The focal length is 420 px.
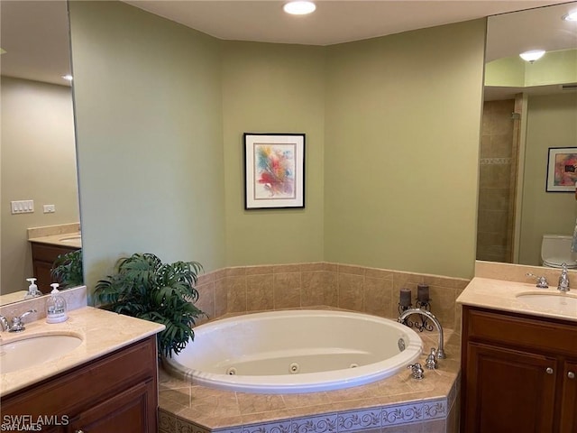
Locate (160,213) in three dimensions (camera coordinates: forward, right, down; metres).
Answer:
(2.67, -0.82, -0.02)

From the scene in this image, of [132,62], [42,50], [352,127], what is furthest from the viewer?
[352,127]

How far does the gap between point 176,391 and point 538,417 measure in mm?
1865

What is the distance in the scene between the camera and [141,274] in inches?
87.1

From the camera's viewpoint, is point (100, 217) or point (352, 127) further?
point (352, 127)

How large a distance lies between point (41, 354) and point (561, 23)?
3.23m

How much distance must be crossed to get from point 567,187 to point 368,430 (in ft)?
6.09

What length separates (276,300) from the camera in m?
3.34

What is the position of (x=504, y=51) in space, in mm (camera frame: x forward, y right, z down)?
(2654, 1363, -1039)

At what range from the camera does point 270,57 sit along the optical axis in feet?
10.3

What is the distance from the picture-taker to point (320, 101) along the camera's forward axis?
129 inches

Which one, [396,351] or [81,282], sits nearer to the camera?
[81,282]

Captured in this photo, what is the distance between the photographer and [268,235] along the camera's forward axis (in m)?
3.30

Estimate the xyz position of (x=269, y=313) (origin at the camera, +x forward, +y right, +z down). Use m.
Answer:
(3.17, -0.15, 0.73)

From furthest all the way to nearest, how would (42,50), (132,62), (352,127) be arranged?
(352,127)
(132,62)
(42,50)

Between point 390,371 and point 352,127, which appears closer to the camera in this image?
point 390,371

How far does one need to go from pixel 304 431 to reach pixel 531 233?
6.04ft

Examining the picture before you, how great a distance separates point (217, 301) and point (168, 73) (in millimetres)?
1640

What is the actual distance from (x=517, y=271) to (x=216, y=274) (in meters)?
2.05

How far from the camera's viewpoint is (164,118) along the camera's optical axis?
105 inches

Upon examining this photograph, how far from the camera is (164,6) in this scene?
2.41 metres

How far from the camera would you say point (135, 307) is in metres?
2.21

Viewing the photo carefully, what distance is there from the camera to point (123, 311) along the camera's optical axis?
2.23 metres
